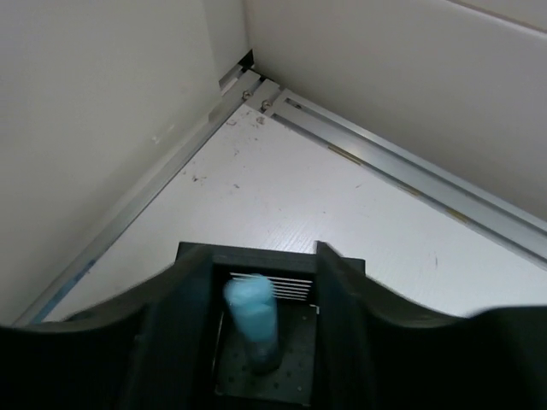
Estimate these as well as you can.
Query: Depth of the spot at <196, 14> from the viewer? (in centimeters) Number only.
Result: 30.5
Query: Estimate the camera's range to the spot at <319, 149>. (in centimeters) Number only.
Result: 37.5
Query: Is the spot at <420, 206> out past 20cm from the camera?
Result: Yes.
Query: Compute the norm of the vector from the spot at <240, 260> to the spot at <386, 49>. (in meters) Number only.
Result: 0.258
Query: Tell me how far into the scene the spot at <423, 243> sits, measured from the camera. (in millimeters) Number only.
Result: 329
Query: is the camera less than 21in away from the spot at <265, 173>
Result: Yes.
